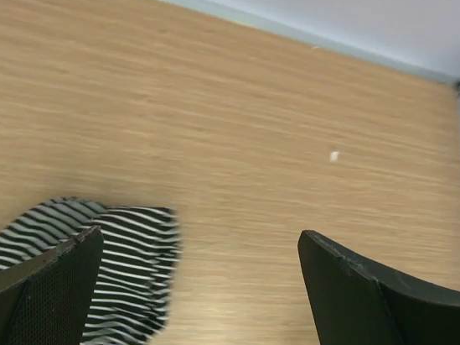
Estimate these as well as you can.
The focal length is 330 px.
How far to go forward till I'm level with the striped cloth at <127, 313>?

2.1 in.

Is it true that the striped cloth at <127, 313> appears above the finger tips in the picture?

No.

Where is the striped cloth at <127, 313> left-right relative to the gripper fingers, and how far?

Left 3.5 in.

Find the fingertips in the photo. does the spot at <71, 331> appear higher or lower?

Lower.

